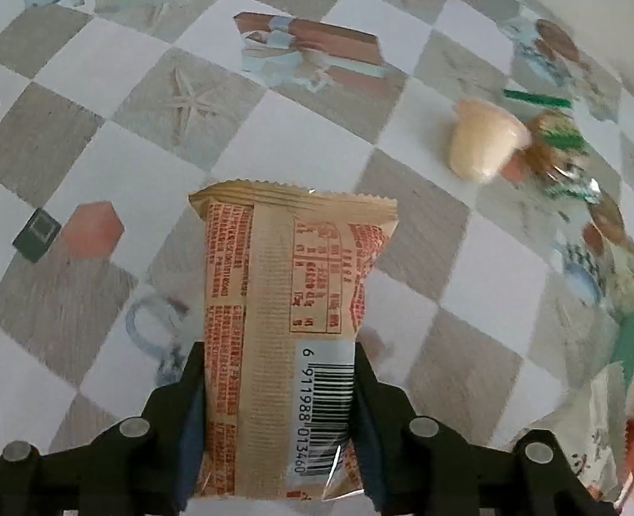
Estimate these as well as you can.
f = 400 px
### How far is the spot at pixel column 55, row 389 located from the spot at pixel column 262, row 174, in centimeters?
14.6 cm

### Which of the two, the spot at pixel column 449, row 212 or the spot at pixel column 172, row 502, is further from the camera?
the spot at pixel column 449, row 212

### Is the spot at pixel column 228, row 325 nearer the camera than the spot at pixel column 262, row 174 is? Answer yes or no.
yes

